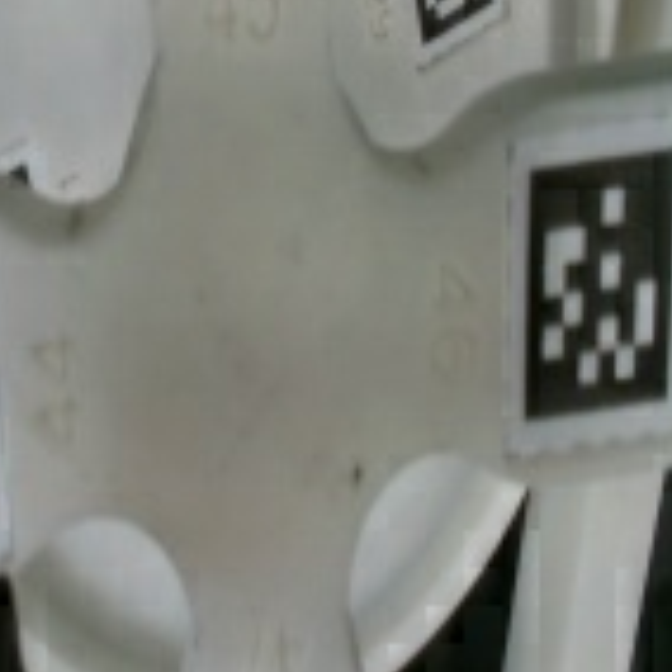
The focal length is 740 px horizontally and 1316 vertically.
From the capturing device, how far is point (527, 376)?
0.104 meters

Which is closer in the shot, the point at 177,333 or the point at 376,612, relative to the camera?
the point at 177,333

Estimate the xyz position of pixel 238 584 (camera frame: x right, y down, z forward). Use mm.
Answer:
(-13, 19, 104)

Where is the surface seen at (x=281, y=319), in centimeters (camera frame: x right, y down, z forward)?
(-0.7, -0.1, 9.8)

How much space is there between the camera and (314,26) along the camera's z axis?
9.2cm

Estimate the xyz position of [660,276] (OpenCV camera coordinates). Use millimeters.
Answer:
(43, -5, 104)

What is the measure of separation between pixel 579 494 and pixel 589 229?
11.7 cm

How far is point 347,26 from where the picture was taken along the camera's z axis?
0.640 ft

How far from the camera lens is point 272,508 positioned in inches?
4.03

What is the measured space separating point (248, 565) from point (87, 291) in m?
0.030

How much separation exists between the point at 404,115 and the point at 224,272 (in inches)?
4.55

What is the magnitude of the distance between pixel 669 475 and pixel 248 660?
178 millimetres

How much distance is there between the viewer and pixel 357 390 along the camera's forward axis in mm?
101

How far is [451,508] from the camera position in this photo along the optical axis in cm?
22.0

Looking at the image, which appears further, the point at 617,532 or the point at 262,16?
the point at 617,532

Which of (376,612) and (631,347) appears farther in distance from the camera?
(376,612)

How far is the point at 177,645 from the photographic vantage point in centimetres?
21.7

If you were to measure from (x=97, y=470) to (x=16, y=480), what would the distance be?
0.035ft

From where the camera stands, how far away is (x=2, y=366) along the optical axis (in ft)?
0.308

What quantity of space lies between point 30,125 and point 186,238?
0.110 meters

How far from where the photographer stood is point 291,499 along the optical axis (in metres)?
0.102
